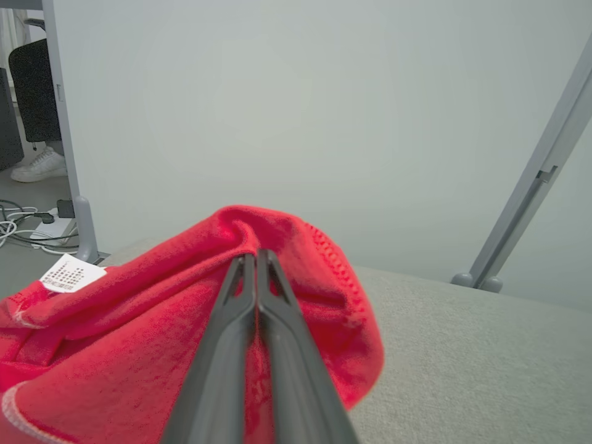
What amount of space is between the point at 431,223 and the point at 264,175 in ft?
1.248

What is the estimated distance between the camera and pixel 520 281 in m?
0.745

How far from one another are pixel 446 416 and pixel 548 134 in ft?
1.965

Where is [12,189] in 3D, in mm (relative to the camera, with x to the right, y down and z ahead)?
(-1320, -159, 1245)

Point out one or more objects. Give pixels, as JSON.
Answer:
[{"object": "garment", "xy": [144, 320]}]

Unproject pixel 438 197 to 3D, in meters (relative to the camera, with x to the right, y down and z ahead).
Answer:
(0.296, -0.051, 0.667)

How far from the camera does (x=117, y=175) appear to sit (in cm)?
70.6

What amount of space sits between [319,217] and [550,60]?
490 millimetres

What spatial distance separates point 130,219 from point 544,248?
0.983m

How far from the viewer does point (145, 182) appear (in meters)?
0.708

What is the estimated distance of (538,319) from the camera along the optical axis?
15.39 inches

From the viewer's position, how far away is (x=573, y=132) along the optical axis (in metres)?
0.602

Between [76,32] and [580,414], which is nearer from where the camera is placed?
[580,414]

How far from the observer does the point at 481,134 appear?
0.611 meters

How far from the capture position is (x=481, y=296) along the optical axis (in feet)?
1.382

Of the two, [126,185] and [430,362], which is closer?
[430,362]

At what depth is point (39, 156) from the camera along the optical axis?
4.536ft

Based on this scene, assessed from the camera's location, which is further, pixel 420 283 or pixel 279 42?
pixel 279 42
